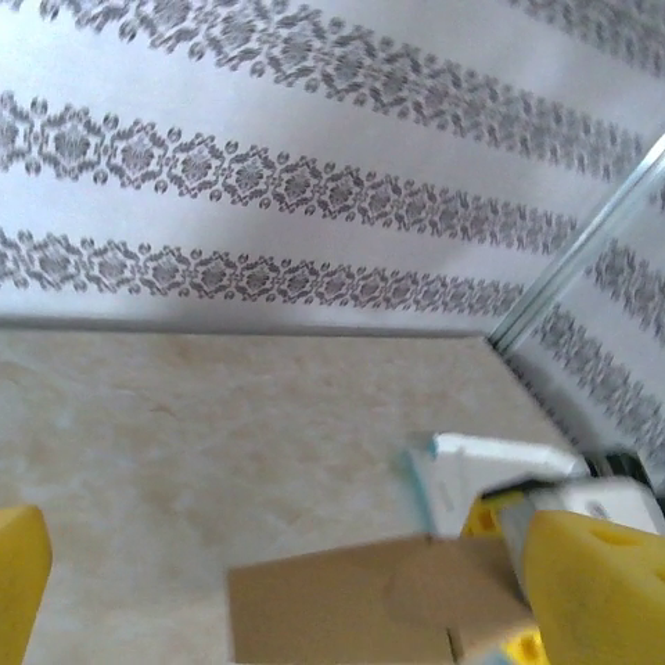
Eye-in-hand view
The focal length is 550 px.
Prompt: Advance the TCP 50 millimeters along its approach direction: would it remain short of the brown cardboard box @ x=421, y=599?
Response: Yes

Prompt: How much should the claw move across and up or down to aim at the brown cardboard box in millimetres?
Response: 54 millimeters right; 117 millimeters down

